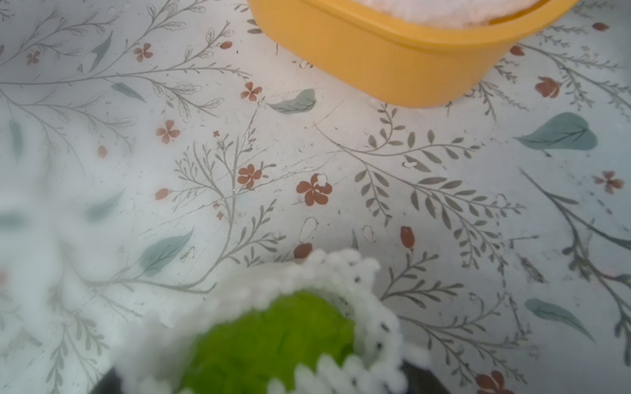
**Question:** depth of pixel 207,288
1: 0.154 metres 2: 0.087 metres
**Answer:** 1

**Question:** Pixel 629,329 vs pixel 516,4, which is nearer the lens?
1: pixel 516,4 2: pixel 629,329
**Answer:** 1

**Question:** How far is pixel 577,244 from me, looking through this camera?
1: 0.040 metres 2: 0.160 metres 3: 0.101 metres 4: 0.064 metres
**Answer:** 2

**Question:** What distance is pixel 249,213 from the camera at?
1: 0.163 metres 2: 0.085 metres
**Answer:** 1

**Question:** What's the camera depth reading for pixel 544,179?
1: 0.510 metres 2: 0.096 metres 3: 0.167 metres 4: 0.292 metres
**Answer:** 3

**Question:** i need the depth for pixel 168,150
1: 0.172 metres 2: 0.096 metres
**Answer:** 1

